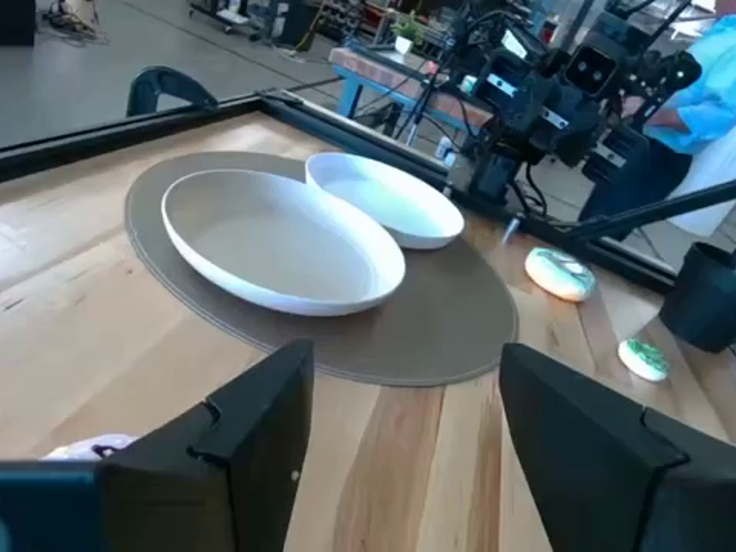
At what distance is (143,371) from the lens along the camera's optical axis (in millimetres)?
278

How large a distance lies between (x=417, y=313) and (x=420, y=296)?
2.9 cm

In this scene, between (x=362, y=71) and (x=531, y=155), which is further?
(x=362, y=71)

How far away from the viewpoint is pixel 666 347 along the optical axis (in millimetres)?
568

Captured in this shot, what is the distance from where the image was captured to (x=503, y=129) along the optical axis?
0.675 metres

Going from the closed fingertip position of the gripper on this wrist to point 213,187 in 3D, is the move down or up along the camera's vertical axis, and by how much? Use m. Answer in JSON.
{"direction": "up", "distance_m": 0.096}

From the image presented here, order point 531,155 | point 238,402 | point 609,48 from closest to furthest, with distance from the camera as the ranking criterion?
point 238,402 < point 609,48 < point 531,155

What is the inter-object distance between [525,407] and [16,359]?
0.268 meters

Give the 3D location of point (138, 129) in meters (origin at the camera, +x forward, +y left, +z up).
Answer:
(0.516, 0.237, 0.152)

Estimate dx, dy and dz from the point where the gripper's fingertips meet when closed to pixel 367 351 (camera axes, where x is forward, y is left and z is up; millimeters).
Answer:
(254, 12, -35)

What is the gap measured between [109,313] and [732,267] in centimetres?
71.1

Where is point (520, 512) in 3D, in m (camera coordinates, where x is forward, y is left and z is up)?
(0.288, -0.090, -0.139)

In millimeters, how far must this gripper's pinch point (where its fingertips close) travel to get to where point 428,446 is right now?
217

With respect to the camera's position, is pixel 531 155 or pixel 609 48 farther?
pixel 531 155

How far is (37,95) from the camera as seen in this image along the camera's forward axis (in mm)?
2675

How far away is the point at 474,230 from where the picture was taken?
65.8 cm

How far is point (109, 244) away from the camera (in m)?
0.360

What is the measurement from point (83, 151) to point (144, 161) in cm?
5.3

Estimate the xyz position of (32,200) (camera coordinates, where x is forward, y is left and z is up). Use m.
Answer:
(0.371, 0.251, 0.057)

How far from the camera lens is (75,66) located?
3.228 meters

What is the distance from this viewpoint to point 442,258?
547mm

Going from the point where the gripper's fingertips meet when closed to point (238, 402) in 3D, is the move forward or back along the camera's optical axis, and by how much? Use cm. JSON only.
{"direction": "back", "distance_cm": 3.6}

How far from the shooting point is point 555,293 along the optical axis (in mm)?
578

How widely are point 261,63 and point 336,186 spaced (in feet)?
15.966

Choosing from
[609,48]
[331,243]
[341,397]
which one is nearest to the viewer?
[341,397]

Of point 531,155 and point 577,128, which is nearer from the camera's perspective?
point 577,128
